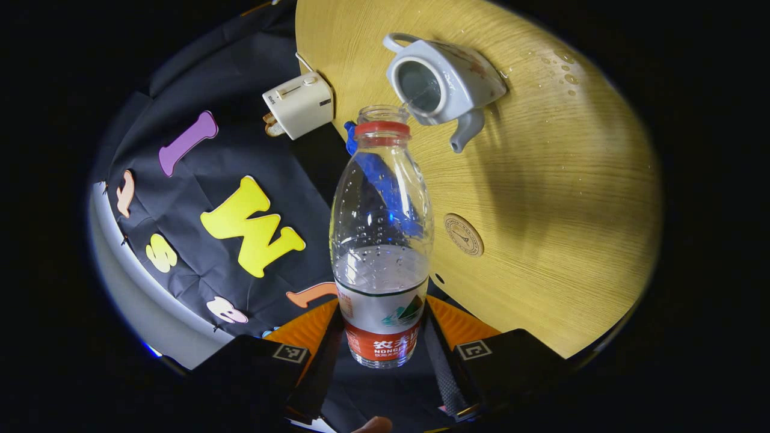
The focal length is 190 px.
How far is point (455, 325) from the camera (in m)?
0.09
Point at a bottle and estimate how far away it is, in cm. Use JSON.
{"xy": [381, 229], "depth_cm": 8.7}
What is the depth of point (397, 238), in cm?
8.8
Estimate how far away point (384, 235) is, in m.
0.09
